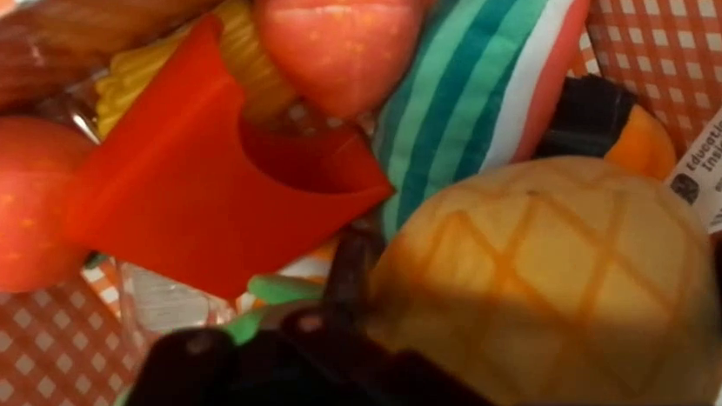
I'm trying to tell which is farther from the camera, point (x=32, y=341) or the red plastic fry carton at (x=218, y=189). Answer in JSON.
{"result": "point (x=32, y=341)"}
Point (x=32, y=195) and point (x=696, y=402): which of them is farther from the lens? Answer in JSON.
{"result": "point (x=32, y=195)"}
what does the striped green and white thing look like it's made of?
it looks like soft stuffed fabric.
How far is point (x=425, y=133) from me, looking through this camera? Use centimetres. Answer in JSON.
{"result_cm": 19}
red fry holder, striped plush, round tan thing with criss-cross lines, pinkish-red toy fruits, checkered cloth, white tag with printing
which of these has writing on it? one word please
tag
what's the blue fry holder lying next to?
the fry holder is actually red, and it's lying next to some toy food.
